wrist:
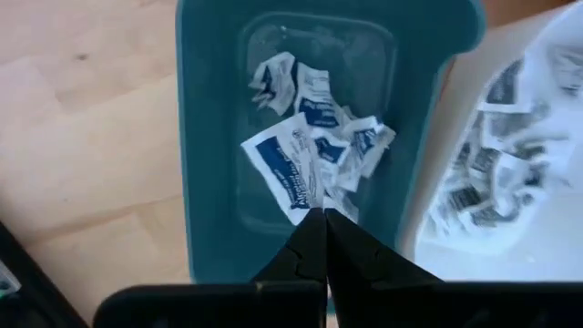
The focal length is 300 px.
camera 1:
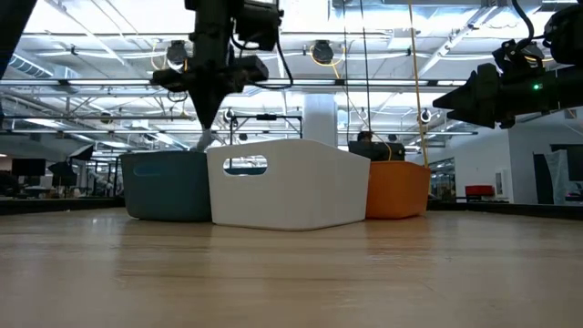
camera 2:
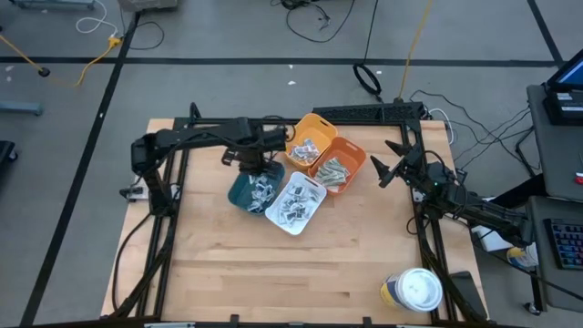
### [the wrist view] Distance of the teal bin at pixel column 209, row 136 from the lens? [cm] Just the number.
19.2

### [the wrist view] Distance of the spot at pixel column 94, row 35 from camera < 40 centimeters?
yes

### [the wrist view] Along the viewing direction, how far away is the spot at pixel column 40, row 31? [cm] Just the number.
20.5

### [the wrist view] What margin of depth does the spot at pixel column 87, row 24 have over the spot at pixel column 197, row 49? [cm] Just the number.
4.6

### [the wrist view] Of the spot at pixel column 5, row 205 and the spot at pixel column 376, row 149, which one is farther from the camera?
spot at pixel column 5, row 205

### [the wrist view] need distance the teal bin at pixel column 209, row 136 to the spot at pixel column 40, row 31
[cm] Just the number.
14.5

